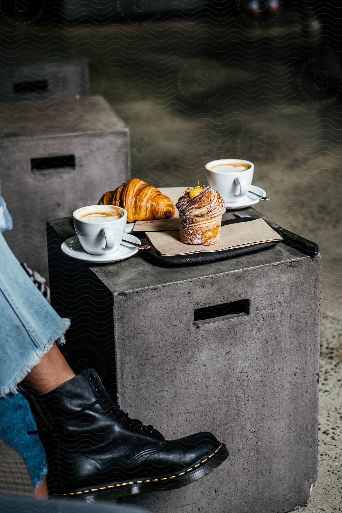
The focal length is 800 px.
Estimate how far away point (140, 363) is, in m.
1.349
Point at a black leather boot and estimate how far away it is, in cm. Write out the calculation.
Location: (116, 446)
Opposite edges: (49, 425), (208, 472)
Apparent span = √((208 − 49)² + (472 − 425)²) = 166 px
Actual span ≈ 27.8 cm
Depth = focal length × actual span / apparent span = 800 × 27.8 / 166 = 134.0 cm
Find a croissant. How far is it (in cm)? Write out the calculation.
Location: (139, 201)
Opposite edges: (104, 193), (174, 210)
Apparent span = √((174 − 104)² + (210 − 193)²) = 72 px
Actual span ≈ 13.8 cm
Depth = focal length × actual span / apparent span = 800 × 13.8 / 72 = 153.3 cm
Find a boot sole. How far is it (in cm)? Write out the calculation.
Location: (156, 482)
Opposite edges: (55, 494), (228, 454)
Apparent span = √((228 − 55)² + (494 − 454)²) = 178 px
Actual span ≈ 30.3 cm
Depth = focal length × actual span / apparent span = 800 × 30.3 / 178 = 136.2 cm
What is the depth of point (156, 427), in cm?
139.8
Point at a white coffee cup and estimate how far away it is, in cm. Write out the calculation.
Location: (100, 228)
Opposite edges: (75, 229), (125, 226)
Apparent span = √((125 − 75)² + (229 − 226)²) = 50 px
Actual span ≈ 8.7 cm
Depth = focal length × actual span / apparent span = 800 × 8.7 / 50 = 139.2 cm
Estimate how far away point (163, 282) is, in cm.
132.7
